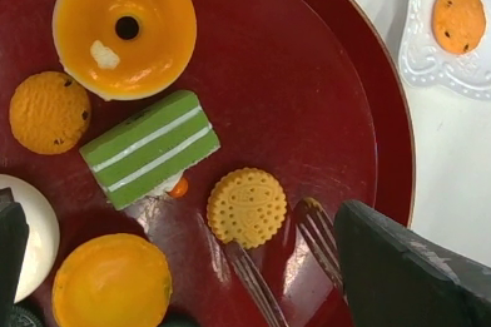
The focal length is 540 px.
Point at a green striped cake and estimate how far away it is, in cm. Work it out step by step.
Location: (139, 155)
Opposite edges: (97, 182), (206, 117)
Size in pixels = √((206 - 97)² + (182 - 117)²) = 127 px
True size ≈ 6.5 cm
Depth = focal length · true size / size in pixels = 540 · 6.5 / 127 = 27.6 cm
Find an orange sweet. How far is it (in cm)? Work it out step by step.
Location: (124, 16)
Opposite edges: (53, 26), (196, 26)
Size in pixels = 196 - 53 = 143 px
True size ≈ 6.9 cm
Depth = focal length · true size / size in pixels = 540 · 6.9 / 143 = 26.1 cm
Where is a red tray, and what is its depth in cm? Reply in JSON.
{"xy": [289, 74], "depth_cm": 32.3}
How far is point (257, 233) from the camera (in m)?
0.320
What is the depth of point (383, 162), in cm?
34.6
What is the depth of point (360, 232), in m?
0.129
